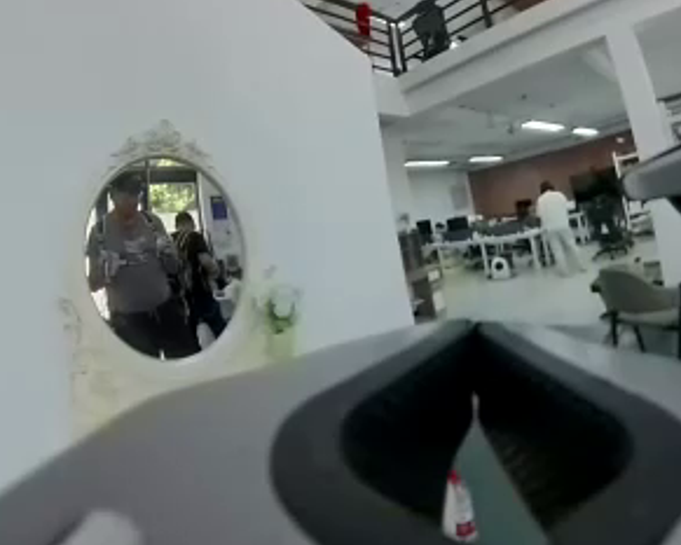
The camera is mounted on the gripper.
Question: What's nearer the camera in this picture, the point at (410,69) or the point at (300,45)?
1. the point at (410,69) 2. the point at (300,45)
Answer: 2.

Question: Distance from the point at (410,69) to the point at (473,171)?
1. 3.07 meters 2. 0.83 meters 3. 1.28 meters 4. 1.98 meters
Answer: 1.

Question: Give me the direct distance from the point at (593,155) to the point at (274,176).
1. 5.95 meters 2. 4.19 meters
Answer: 1.

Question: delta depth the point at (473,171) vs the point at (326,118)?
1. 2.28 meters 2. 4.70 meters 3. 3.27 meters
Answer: 2.

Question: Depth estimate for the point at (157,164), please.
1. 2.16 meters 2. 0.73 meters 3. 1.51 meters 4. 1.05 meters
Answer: 4.

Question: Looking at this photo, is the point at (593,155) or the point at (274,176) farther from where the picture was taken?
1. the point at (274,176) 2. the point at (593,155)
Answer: 2.

